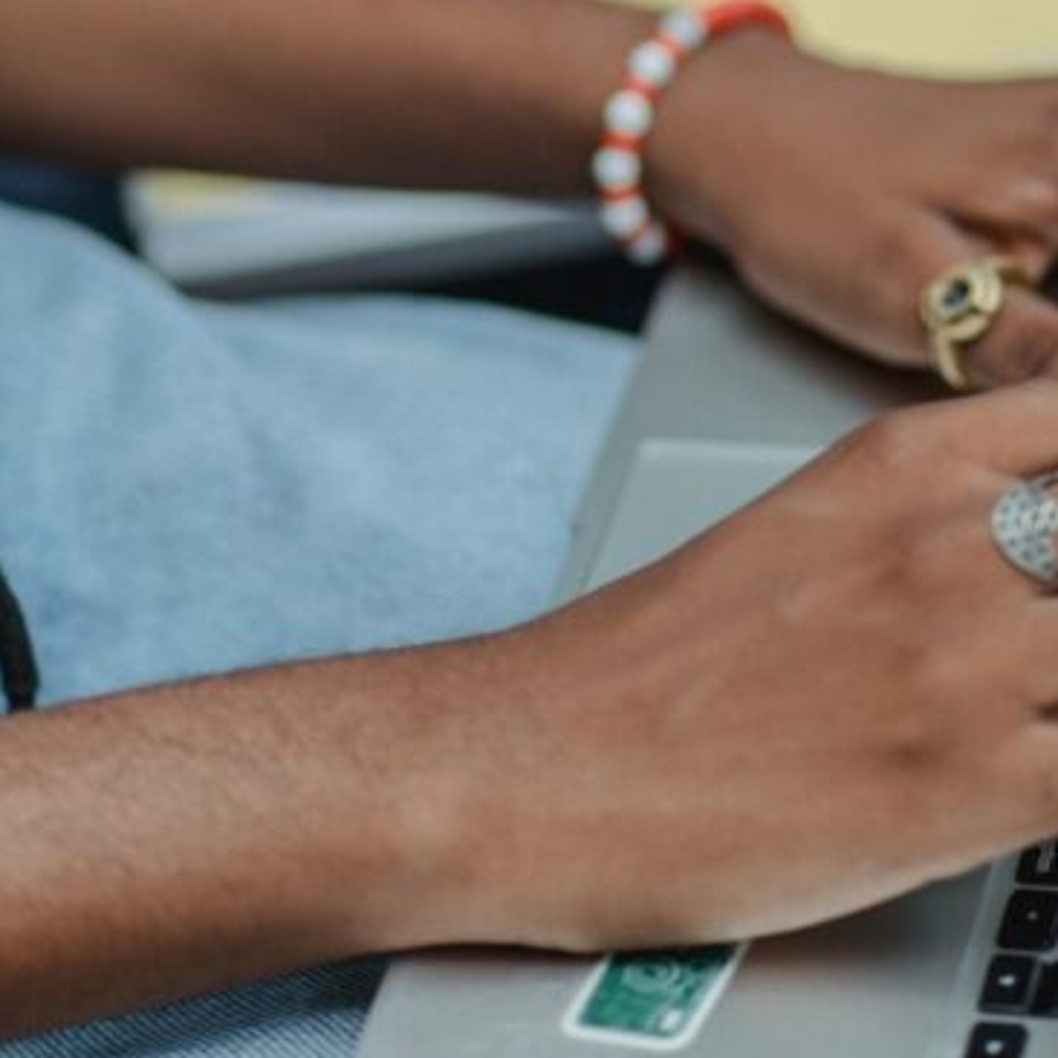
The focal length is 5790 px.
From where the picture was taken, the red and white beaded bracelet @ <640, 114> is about 119 centimetres away.
